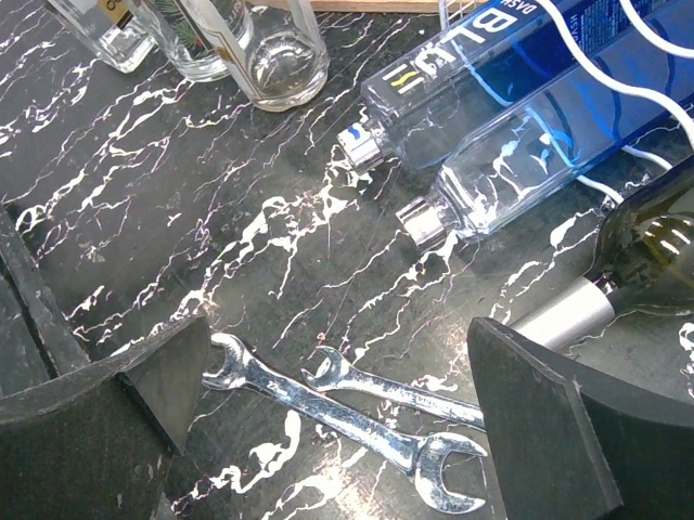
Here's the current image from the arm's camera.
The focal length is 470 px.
How far back from the lens is the bottle at (680, 255)? 0.247 m
I need to know which is nearer the camera, the surface at (260, 131) or the surface at (572, 273). the surface at (572, 273)
Work out how far the surface at (459, 363) is from the camera's viewpoint. 0.321 m
Which is at less depth: the surface at (516, 163) or the surface at (296, 390)? the surface at (516, 163)
Is the surface at (567, 249) at less than 0.66 m from the camera? yes
What distance separates the surface at (513, 231) from the camera? 0.344 m
